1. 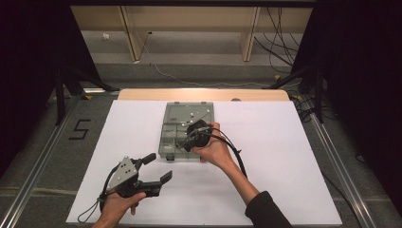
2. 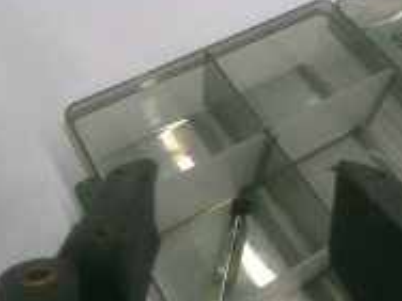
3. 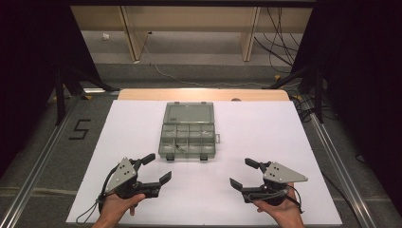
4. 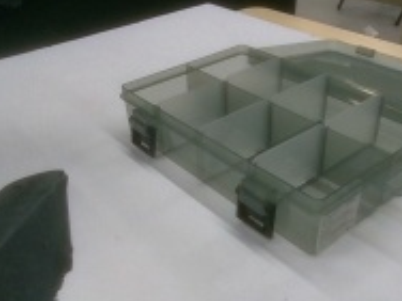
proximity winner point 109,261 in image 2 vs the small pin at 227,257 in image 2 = point 109,261 in image 2
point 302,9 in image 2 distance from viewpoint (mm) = 213
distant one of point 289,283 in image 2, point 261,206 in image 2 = point 261,206 in image 2
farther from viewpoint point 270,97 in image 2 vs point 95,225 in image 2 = point 270,97 in image 2
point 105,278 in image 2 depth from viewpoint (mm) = 72
